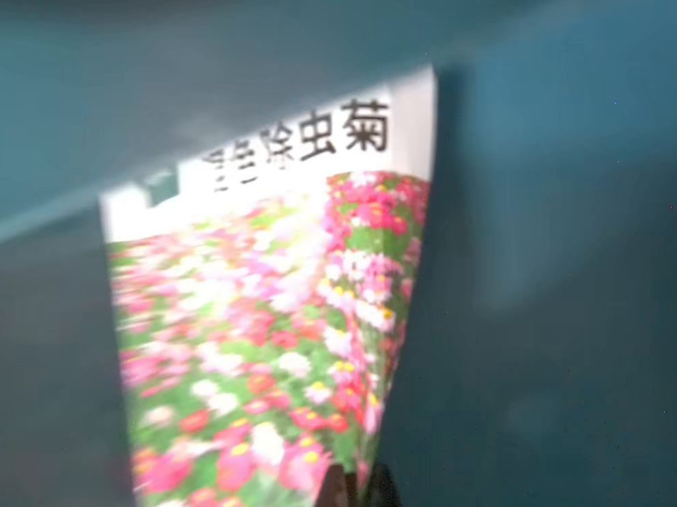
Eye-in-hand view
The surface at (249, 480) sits 11.6 centimetres from the camera.
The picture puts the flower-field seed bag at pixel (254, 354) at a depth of 11.7 centimetres.
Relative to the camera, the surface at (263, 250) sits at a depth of 11.6 centimetres.
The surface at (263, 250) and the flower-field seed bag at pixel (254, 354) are 2.4 centimetres apart.
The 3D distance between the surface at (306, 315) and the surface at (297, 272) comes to 1.0 centimetres.
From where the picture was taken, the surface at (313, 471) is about 11.1 centimetres away.
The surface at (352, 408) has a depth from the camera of 10.2 centimetres.
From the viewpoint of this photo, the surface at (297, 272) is 11.2 centimetres away.
